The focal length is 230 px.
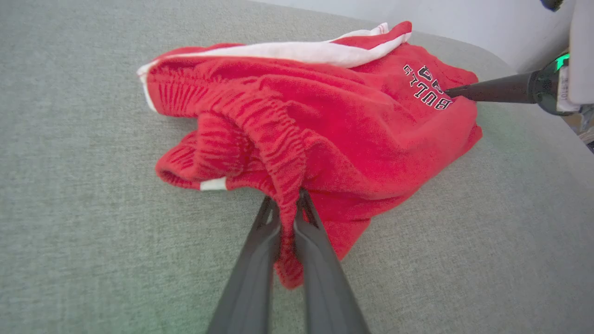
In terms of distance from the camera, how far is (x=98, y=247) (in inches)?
3.95

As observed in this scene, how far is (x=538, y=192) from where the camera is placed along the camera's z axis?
0.222m

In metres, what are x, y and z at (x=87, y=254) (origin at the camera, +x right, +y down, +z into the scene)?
(-0.093, 0.034, 0.098)

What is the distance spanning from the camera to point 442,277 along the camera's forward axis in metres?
0.146

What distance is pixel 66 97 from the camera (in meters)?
0.130

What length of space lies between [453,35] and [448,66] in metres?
0.457

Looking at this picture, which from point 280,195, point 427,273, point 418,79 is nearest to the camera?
point 280,195

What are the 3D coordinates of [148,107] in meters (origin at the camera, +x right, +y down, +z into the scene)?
(-0.092, -0.044, 0.141)

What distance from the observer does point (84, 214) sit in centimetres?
10.4

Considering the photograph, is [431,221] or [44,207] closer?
[44,207]

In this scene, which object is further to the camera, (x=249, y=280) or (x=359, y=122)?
(x=359, y=122)

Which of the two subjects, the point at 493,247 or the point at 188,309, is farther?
the point at 493,247

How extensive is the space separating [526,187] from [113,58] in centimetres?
37.8

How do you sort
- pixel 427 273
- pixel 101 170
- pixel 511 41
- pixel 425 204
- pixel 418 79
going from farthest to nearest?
pixel 511 41 → pixel 418 79 → pixel 425 204 → pixel 427 273 → pixel 101 170

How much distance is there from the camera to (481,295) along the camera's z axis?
0.150 m

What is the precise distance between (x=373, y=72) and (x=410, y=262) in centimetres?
16.1

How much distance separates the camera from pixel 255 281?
6.2 cm

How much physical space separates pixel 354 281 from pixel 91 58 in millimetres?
224

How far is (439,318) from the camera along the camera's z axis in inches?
5.28

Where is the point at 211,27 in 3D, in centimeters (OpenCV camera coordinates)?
(-7.8, -13.9, 20.6)

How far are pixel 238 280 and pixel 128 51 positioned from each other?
0.621 ft

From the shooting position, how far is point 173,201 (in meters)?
0.118

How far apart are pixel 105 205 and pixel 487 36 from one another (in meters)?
0.893
